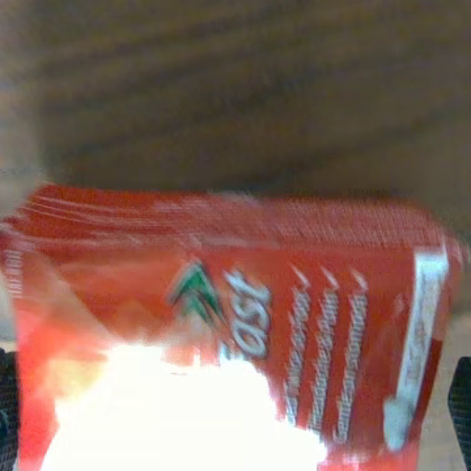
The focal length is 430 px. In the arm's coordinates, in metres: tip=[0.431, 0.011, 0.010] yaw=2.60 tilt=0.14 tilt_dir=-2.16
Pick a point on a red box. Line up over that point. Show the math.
Red box: at (232, 301)
Where the gripper would land: (238, 389)
Error right in the picture: about -0.001 m
Error up in the picture: about 0.027 m
Picture right, in the arm's axes = (cos(yaw), sin(yaw)) = (cos(2.60), sin(2.60)) = (-0.857, 0.516)
Picture up, in the arm's axes = (-sin(yaw), cos(yaw)) = (-0.516, -0.857)
Move = error right * picture right + error up * picture up = -0.001 * (-0.857, 0.516) + 0.027 * (-0.516, -0.857) = (-0.013, -0.024) m
Target = tip + move = (0.431, 0.011) + (-0.013, -0.024) = (0.418, -0.013) m
Length of the move = sqrt((-0.013)^2 + (-0.024)^2) = 0.027 m
Lined up already (within 0.02 m)? 0.027 >= 0.02, so no
